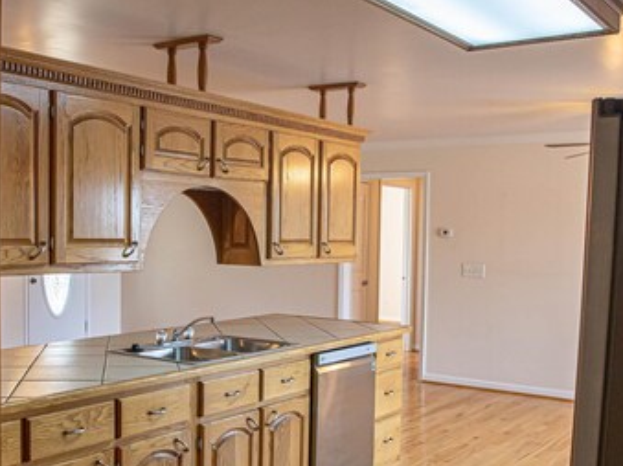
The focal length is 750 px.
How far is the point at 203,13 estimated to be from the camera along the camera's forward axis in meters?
3.10

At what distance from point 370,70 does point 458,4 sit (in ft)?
4.86

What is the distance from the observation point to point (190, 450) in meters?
3.14

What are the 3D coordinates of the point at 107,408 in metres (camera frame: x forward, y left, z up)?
(2.75, 0.77, -0.66)

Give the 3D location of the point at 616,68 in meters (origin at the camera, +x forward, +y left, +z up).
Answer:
(4.28, -1.65, 0.89)

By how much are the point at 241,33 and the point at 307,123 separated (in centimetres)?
98

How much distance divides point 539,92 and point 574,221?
85.8 inches

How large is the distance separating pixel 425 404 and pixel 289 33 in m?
4.13

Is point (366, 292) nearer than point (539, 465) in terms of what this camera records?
No

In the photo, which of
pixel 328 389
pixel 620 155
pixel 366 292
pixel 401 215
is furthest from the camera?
pixel 401 215

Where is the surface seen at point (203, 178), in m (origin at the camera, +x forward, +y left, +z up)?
(3.59, 0.53, 0.26)

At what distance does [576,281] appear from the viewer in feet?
22.2

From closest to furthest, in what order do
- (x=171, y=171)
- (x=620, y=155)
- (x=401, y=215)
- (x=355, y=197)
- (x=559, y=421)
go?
(x=620, y=155) → (x=171, y=171) → (x=355, y=197) → (x=559, y=421) → (x=401, y=215)

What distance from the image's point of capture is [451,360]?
742 cm

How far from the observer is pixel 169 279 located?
8.52 metres

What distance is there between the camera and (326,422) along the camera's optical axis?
13.1 feet

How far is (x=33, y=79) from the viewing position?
8.98 ft

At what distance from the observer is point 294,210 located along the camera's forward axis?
4.28 metres

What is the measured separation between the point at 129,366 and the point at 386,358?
1957 millimetres

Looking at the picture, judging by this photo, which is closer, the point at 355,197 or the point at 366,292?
the point at 355,197

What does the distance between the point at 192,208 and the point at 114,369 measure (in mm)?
5610

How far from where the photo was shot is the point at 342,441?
4112 mm

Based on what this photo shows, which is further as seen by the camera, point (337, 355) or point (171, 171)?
point (337, 355)
